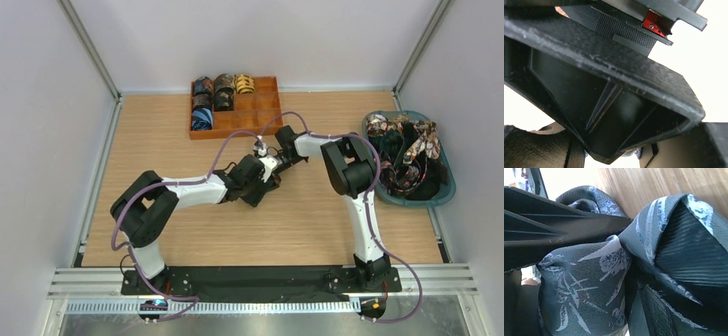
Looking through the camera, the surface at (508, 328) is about 12.0 centimeters away.
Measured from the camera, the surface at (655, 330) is 10.0 centimeters away.
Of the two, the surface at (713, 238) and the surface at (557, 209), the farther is the surface at (557, 209).
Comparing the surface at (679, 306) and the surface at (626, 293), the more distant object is the surface at (626, 293).
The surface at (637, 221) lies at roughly 10.0 centimeters from the camera.
